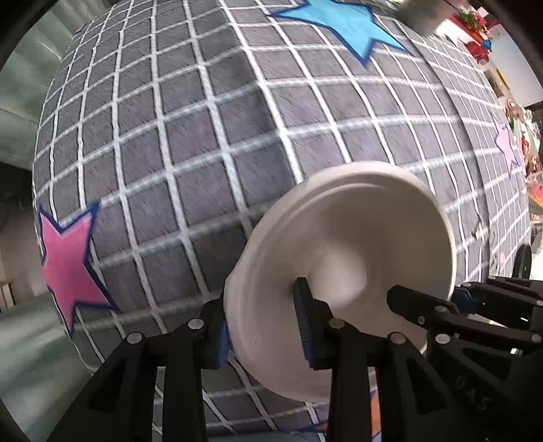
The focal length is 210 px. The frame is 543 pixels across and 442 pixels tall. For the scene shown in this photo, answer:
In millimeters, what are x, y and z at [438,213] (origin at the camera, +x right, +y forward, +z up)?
(104, 96, 8)

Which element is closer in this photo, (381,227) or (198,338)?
(198,338)

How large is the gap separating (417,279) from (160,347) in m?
0.162

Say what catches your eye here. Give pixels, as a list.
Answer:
- pale floor (31, 357)
- checked mat (204, 136)

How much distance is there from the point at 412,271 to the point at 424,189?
0.203 feet

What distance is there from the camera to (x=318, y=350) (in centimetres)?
6.9

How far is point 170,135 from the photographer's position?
12.9 centimetres

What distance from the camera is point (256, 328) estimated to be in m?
0.106

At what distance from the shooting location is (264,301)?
11.5 cm

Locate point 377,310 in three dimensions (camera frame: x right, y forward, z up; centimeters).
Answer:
(8.2, 13.3, -6.3)

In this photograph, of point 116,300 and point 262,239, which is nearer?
point 262,239

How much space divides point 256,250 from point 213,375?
13.0 centimetres

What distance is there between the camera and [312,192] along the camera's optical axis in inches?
3.78

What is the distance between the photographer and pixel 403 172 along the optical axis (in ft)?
0.305

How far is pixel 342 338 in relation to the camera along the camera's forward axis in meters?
0.066

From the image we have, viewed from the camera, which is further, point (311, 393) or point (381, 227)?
point (381, 227)

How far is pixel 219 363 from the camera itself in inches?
2.66

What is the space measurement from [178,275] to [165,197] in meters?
0.056
